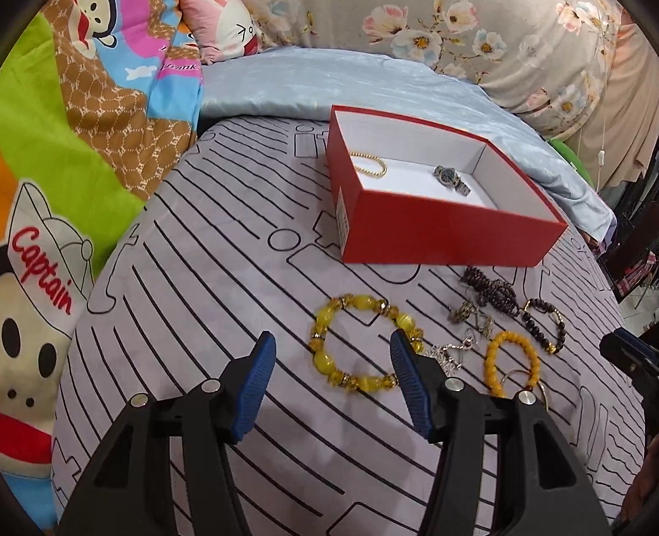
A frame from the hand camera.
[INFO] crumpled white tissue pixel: Not in the image.
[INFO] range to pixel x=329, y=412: 12.9 centimetres.
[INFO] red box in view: Yes.
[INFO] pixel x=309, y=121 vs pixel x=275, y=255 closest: Pixel x=275, y=255.
